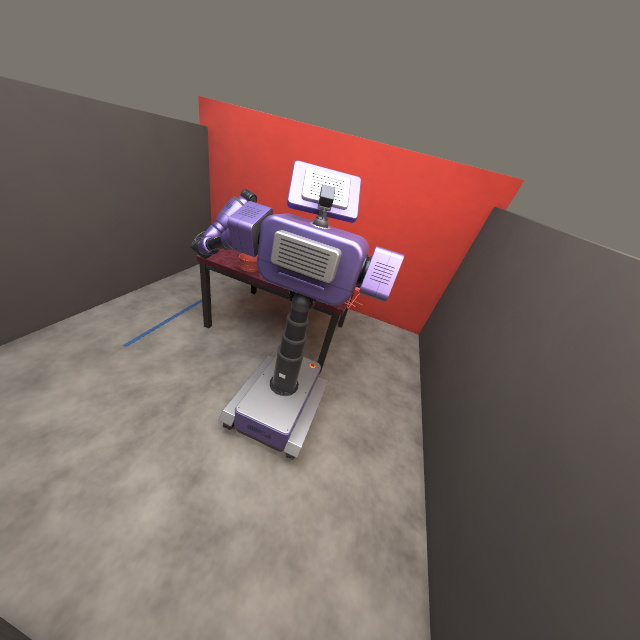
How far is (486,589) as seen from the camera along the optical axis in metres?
0.91

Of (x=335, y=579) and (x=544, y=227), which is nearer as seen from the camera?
(x=335, y=579)

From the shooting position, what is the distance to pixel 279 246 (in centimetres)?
106.2

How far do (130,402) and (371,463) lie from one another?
171.5 centimetres

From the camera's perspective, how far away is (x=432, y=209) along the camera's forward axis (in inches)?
96.15

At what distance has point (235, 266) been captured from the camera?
77.84 inches

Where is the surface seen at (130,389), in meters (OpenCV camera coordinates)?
(-1.357, 0.498, 1.714)

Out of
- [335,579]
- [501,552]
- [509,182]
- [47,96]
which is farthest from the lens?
[509,182]

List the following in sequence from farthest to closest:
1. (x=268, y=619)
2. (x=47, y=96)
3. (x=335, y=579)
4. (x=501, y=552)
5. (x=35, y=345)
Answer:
1. (x=35, y=345)
2. (x=47, y=96)
3. (x=335, y=579)
4. (x=268, y=619)
5. (x=501, y=552)

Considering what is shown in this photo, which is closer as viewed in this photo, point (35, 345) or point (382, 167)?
point (35, 345)

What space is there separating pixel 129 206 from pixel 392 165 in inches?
100.58

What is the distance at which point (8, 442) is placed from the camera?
52.01 inches

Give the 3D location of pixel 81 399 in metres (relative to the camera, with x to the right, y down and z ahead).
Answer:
(-1.581, 0.527, 1.586)

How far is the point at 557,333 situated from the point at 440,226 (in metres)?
1.80

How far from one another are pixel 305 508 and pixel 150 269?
280.1cm

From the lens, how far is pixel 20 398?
1.51 meters

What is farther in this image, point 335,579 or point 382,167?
point 382,167

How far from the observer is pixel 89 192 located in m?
1.93

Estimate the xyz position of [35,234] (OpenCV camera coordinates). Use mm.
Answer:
(-2049, -616, 1723)

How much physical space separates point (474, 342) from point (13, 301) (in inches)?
131.27

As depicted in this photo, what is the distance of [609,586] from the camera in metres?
0.60

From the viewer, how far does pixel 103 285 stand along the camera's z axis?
2.29 m

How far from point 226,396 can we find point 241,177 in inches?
100.46
